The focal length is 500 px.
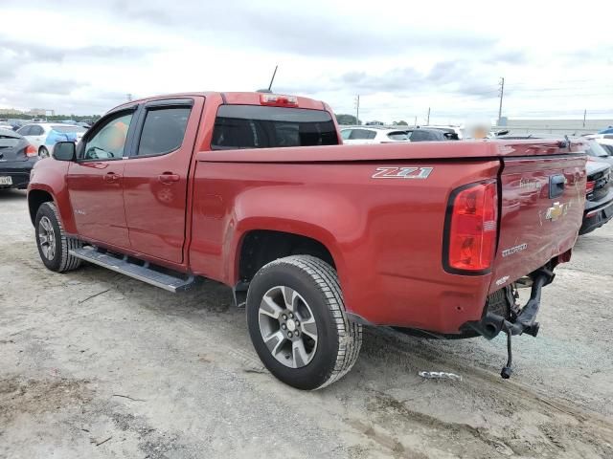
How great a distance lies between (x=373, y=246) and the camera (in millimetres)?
2514

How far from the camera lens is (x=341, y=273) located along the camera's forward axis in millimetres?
2686

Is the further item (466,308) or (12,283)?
(12,283)

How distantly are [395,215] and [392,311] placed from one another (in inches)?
20.2

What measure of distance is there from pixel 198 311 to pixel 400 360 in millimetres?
1849

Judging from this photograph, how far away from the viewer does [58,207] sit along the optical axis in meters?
5.09

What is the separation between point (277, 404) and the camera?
2906 mm

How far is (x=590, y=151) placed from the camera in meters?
8.91

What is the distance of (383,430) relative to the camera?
2668 millimetres

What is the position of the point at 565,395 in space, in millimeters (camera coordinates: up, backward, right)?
(-1030, -3074, 1605)

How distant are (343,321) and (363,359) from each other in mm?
874

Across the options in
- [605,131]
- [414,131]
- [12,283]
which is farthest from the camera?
[605,131]

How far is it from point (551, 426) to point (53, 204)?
501 centimetres

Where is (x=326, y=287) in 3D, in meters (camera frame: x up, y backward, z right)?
(-0.33, -2.79, 0.11)

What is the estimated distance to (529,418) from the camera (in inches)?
111

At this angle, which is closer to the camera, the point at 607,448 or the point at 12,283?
the point at 607,448

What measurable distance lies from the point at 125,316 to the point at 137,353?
2.51 feet

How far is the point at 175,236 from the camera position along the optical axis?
3.76 meters

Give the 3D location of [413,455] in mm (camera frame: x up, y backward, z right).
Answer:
(-1126, -2467, 531)

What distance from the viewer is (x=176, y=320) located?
13.6 ft

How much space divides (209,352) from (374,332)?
4.24 feet

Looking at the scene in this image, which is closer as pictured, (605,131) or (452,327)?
(452,327)

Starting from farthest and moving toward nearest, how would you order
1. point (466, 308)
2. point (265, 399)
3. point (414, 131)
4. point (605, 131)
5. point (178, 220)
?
point (605, 131), point (414, 131), point (178, 220), point (265, 399), point (466, 308)
